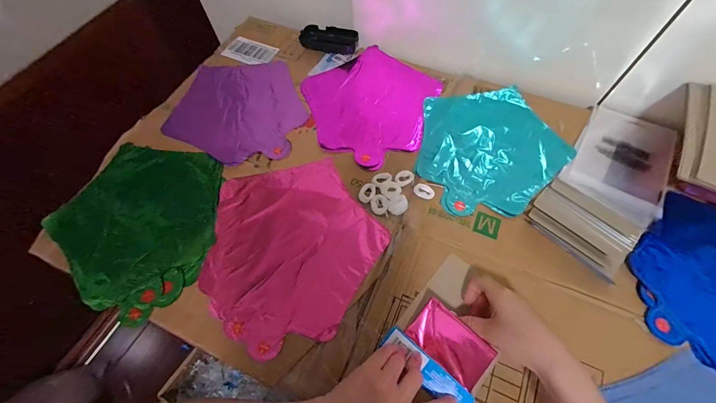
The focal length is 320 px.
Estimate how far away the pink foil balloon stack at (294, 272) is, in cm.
43.9
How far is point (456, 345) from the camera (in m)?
0.363
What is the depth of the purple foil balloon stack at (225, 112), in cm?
54.5
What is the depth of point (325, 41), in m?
0.602
